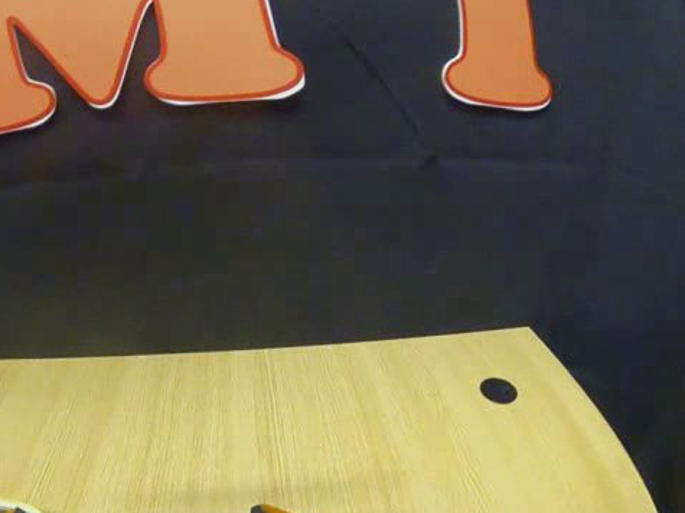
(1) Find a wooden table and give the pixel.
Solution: <240, 438>
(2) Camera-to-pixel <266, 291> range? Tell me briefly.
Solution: 59.2 cm, roughly.
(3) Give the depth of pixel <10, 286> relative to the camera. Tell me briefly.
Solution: Roughly 49.5 cm.
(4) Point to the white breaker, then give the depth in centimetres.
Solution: There isn't a white breaker in this view.
